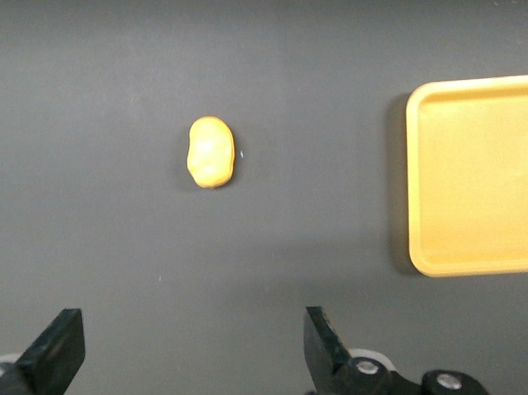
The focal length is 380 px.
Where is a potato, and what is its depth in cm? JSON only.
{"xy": [213, 152], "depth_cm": 49.7}
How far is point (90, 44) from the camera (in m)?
0.533
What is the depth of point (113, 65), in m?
0.535
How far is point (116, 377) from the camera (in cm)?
58.2
